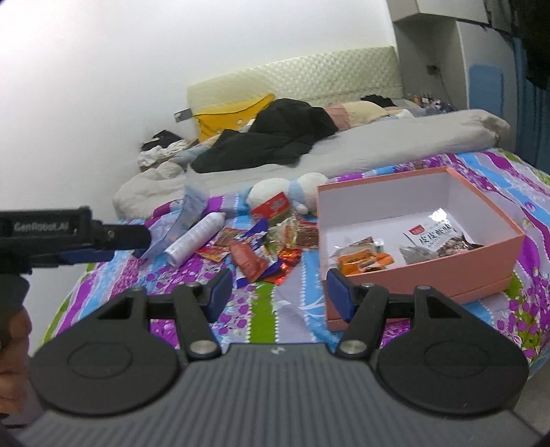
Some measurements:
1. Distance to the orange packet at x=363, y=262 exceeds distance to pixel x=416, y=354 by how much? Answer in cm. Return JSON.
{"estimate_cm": 36.7}
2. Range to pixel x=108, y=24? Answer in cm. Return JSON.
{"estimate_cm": 134.9}
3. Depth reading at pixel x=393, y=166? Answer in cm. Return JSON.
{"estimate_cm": 70.5}
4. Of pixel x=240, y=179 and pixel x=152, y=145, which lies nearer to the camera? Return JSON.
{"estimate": "pixel x=240, y=179"}
